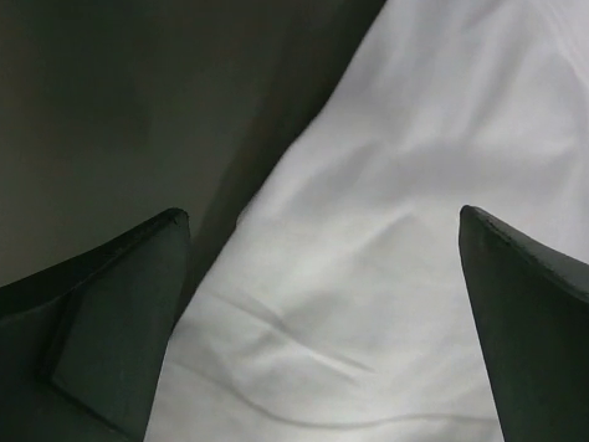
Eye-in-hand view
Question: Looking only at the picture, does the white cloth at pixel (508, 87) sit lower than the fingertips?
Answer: No.

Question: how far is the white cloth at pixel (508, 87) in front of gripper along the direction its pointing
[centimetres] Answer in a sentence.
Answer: To be level with the white cloth at pixel (508, 87), the gripper must still advance 5.7 cm.

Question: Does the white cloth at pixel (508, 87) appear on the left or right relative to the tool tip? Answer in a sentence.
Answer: The side of the gripper that the white cloth at pixel (508, 87) is on is the right.

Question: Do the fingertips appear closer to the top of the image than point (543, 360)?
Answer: Yes.

